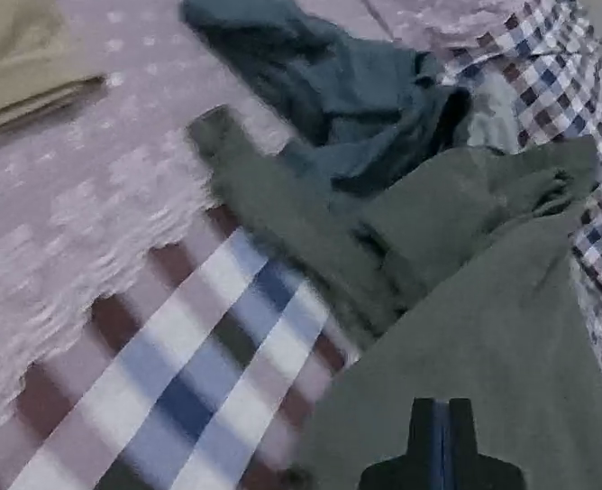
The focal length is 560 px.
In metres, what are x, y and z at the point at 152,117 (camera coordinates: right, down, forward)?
(-0.080, -0.066, 0.284)

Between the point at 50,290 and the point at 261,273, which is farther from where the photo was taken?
the point at 261,273

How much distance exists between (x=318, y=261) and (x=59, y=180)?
16.6 centimetres

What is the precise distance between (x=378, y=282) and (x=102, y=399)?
0.230 metres

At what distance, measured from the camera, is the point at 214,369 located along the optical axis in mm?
248

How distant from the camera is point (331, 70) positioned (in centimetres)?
45.0

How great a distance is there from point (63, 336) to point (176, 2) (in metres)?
0.279

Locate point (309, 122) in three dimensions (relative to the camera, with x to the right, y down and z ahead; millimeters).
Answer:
(5, -95, 429)

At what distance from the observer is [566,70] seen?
0.810m

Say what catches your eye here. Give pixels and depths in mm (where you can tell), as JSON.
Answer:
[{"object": "green garment", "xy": [491, 369]}, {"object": "checked bed", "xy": [158, 414], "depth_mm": 216}]

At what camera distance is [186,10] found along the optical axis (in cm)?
37.8

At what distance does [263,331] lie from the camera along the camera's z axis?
0.924 feet

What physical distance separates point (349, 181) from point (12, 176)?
0.850ft

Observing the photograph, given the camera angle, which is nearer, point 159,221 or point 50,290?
point 50,290

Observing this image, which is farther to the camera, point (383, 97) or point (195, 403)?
point (383, 97)

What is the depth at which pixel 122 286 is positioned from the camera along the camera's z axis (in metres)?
0.229

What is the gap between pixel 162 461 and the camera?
0.206m

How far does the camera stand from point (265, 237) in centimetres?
31.0
